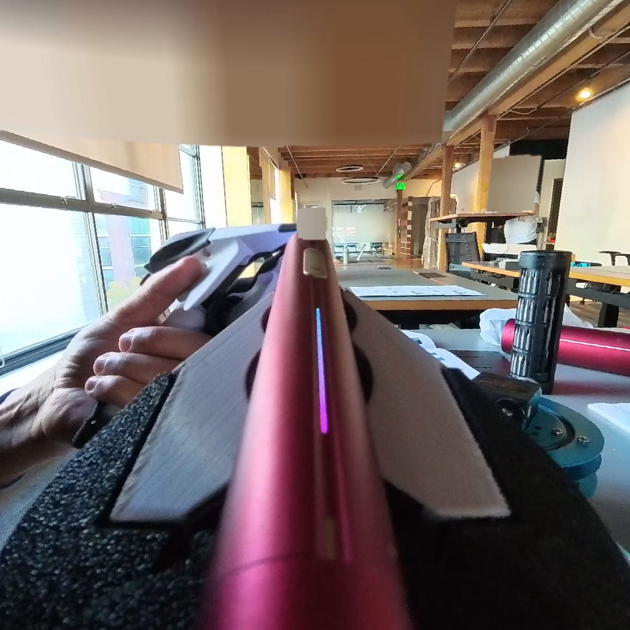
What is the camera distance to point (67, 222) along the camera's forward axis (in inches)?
98.50

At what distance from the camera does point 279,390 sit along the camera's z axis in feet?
0.22

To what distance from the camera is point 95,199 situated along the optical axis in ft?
9.12

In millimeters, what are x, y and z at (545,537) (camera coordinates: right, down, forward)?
(37, 36, 60)

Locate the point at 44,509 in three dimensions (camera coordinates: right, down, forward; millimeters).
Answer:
(-47, 34, 65)

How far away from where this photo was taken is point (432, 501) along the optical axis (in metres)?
0.06

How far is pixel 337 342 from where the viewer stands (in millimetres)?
83

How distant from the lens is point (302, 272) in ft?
0.38

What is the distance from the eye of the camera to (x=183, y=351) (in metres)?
0.10

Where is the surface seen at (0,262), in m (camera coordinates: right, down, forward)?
(-1.612, -0.257, 1.986)

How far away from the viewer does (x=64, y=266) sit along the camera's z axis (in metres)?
2.46

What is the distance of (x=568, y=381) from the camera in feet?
1.75

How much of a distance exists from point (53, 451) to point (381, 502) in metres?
0.06
